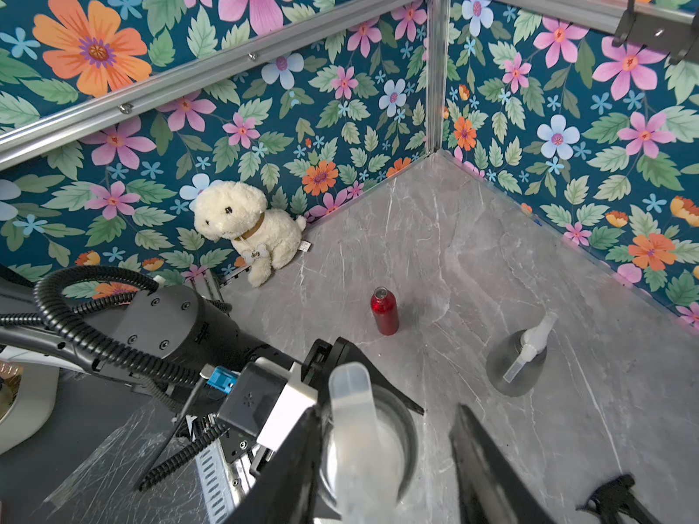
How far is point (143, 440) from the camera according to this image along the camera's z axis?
589 millimetres

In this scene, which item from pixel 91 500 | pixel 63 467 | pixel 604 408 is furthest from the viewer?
pixel 63 467

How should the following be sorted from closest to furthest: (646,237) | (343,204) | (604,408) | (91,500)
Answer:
(604,408) → (646,237) → (91,500) → (343,204)

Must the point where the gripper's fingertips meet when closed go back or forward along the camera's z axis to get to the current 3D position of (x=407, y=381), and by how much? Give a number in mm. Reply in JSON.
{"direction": "forward", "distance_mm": 450}

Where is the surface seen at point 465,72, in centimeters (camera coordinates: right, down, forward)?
(28.0, -42.2, 67.1)

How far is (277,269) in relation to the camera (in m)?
0.742

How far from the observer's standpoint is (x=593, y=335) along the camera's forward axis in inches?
20.41

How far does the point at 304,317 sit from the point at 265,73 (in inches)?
18.12

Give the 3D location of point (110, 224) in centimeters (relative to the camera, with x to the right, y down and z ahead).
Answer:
(-45.2, -6.8, 61.0)

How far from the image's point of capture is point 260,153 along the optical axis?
662 mm

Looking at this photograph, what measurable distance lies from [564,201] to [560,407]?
0.396m

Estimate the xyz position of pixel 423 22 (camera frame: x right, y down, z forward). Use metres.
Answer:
(0.171, -0.515, 0.652)

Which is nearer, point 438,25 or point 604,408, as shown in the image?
point 604,408

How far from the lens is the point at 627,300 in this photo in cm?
53.8

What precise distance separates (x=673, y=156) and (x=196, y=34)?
0.773m

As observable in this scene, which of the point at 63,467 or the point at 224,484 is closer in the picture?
the point at 224,484

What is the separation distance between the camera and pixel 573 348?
1.690ft

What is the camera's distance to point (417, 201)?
30.59 inches

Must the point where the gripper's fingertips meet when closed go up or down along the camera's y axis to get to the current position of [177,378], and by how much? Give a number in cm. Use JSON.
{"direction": "down", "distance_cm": 2.6}

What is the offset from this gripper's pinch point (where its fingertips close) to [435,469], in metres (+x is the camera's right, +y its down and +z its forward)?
(0.130, 0.262, 0.372)

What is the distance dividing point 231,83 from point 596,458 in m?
0.848

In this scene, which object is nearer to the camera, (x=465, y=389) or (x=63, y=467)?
(x=465, y=389)

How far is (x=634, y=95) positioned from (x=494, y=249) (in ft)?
1.123

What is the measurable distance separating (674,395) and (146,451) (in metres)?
0.921

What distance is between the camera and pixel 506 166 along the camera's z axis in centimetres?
69.6

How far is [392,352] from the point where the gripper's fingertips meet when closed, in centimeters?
50.5

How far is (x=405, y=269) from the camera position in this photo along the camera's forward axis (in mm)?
675
